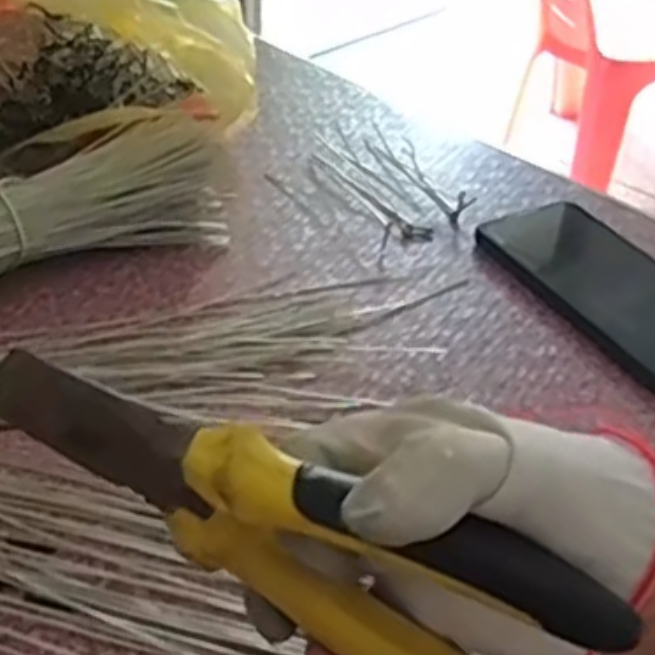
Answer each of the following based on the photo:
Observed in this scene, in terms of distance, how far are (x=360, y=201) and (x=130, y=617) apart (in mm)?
333

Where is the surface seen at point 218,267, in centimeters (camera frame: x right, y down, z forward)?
(-6.3, -3.5, 57.2)

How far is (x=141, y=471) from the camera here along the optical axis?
29.5cm

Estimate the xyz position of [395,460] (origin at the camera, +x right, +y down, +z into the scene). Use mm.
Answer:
(18, 35, 270)

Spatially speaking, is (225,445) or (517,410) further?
(517,410)

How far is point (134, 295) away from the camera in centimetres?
54.5

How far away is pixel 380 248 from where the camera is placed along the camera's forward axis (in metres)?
0.599

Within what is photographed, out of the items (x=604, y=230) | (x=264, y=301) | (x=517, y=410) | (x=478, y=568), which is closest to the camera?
(x=478, y=568)

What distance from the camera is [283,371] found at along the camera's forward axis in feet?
1.641

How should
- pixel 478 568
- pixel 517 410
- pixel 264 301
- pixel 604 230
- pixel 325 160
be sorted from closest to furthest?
pixel 478 568, pixel 517 410, pixel 264 301, pixel 604 230, pixel 325 160

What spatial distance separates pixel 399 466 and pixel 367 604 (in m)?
0.081

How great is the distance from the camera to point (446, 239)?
2.006 feet

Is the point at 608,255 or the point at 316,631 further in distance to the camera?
the point at 608,255

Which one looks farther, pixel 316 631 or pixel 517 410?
pixel 517 410

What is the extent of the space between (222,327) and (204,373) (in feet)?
0.128

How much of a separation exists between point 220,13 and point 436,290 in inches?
10.32

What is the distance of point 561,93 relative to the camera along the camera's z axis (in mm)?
2072

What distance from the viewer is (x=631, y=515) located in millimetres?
291

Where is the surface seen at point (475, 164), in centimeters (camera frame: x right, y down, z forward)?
(9.7, -10.7, 65.0)

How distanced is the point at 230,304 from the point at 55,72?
0.211 metres

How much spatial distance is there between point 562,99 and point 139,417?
6.380ft

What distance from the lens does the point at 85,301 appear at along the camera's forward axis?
0.539m

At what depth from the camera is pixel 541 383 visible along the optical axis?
50.9cm
